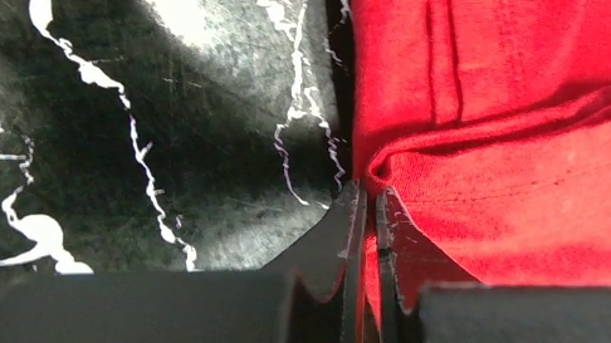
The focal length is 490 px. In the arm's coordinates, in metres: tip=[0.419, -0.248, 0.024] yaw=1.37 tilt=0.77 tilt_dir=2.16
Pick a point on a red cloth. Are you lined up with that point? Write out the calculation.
Red cloth: at (560, 10)
Spot straight below the gripper: (372, 198)
Gap right in the image ≈ 0.069 m
Gap up in the image ≈ 0.054 m
Image right, in the arm's axes = (cos(yaw), sin(yaw)) = (cos(1.37), sin(1.37)) = (0.199, 0.980)
Image up, in the arm's axes = (-sin(yaw), cos(yaw)) = (-0.980, 0.199)
Move = gap right × image right + gap up × image up = 0.069 × (0.199, 0.980) + 0.054 × (-0.980, 0.199) = (-0.039, 0.078) m
Goal = tip + move = (0.419, -0.248) + (-0.039, 0.078) = (0.380, -0.170) m
Length of the move = √((-0.039)² + 0.078²) = 0.087 m
Lined up (within 0.02 m)? 0.087 ≥ 0.02, so no
